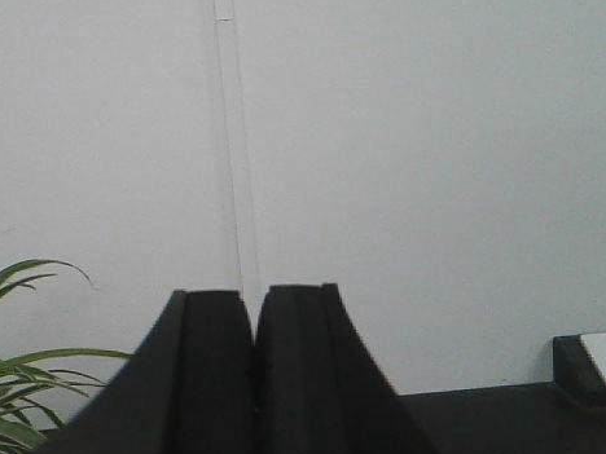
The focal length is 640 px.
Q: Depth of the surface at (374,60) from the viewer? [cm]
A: 89 cm
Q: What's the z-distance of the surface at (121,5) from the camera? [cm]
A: 84 cm
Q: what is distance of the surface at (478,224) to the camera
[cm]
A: 95 cm
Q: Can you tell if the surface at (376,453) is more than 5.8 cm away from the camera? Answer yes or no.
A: Yes
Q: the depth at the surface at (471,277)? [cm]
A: 96 cm
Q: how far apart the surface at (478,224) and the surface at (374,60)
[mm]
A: 280 mm
